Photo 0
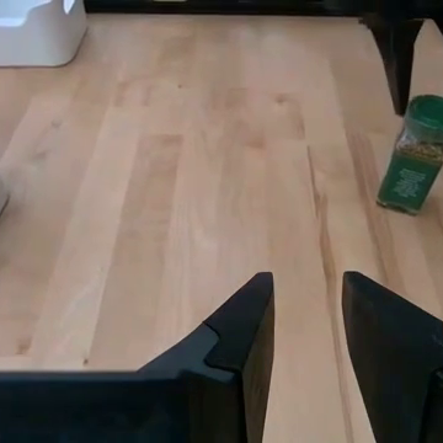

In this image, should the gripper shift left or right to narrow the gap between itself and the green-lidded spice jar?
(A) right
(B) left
(A) right
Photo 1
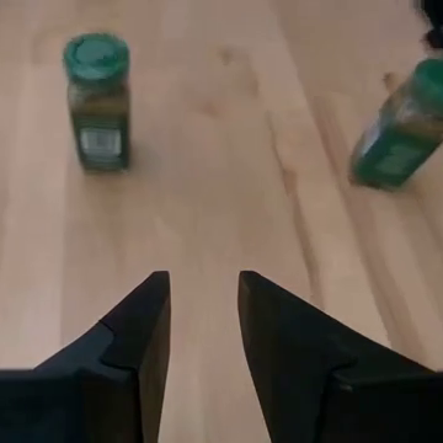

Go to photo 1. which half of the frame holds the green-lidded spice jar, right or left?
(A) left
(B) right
(A) left
